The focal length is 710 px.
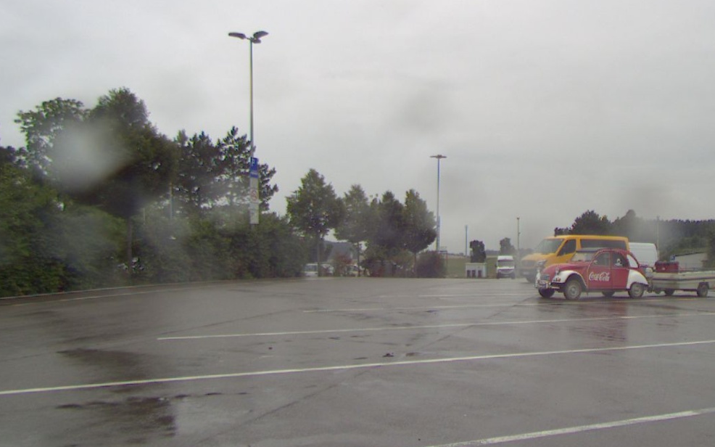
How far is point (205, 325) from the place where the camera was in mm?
12452

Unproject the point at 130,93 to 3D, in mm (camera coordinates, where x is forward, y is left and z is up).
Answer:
(25073, 7526, 4171)

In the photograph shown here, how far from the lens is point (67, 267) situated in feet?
71.2

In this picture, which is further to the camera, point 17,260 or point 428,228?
point 428,228

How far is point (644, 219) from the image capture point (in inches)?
2236

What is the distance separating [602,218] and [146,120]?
129ft

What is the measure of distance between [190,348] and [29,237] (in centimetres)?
1234

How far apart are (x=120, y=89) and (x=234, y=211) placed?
7745 millimetres

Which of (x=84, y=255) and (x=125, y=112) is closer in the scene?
(x=84, y=255)

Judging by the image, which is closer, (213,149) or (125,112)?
(125,112)

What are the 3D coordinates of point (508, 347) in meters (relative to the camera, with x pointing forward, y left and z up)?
(9.85, -2.13, -1.68)

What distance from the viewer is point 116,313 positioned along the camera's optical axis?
14.4 m

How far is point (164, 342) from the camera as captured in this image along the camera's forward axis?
34.4 ft

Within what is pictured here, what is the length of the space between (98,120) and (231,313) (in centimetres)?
1176

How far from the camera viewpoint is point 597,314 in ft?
67.5

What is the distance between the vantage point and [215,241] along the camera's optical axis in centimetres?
2885

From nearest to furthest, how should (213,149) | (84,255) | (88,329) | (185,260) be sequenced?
(88,329) < (84,255) < (185,260) < (213,149)

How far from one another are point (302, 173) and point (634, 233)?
99.2 ft

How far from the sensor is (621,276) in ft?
68.6

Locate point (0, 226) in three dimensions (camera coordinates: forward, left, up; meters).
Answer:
(19.85, 9.29, -0.08)

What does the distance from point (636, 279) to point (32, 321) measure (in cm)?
1738

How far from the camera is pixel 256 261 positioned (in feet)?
104

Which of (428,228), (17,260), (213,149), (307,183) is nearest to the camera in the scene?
(17,260)
